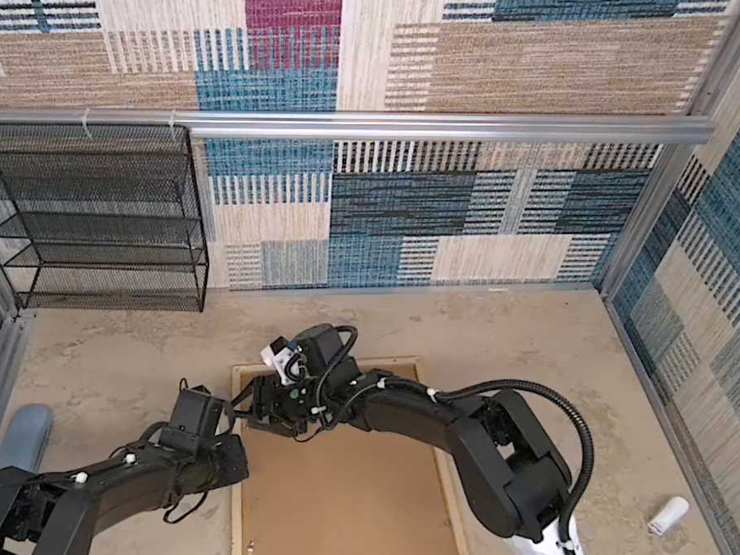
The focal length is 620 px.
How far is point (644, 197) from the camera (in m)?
1.094
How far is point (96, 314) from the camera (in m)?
1.207
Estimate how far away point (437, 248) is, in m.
1.216
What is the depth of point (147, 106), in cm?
96.3
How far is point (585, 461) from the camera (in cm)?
57.4
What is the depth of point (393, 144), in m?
1.037
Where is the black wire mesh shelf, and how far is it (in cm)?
(77, 217), 113.0 cm
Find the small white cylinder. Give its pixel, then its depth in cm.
(675, 509), 90.9 cm
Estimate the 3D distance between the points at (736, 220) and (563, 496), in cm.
58.6
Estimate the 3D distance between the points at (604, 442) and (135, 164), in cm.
89.9
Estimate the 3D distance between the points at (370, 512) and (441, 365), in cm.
31.8
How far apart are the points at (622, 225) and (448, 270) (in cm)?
32.5
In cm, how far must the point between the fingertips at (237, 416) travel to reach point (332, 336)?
23.5
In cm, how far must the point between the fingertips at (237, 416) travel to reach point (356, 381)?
24.8
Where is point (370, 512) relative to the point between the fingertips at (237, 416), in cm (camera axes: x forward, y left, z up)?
-6.3, -20.3, -13.8
